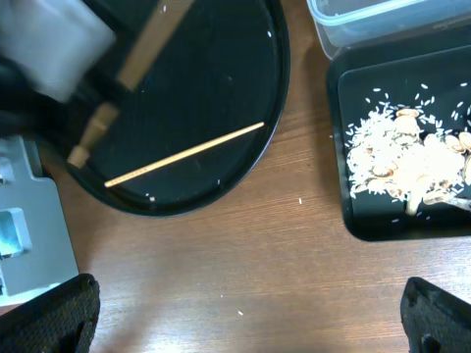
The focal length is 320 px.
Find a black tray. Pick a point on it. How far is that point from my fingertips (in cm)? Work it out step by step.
Where the fingertips would meet: pixel (247, 292), depth ≈ 9.5 cm
Black tray: pixel (433, 59), depth ≈ 31.6 cm
Forward = object depth − fingertip depth = 31.6 − 9.5 = 22.1 cm
Right of the fingertips ≈ 18.5 cm
Down from the fingertips ≈ -15.2 cm
Straight-line distance = √(forward² + right² + down²) = √(22.1² + 18.5² + (-15.2)²) = 32.6 cm
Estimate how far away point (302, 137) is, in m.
0.362
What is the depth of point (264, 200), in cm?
38.2
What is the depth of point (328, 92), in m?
0.341
